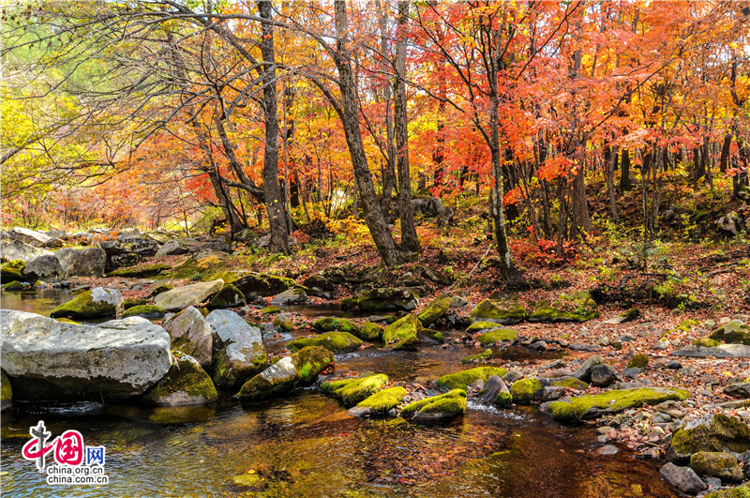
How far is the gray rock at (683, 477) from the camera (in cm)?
359.6
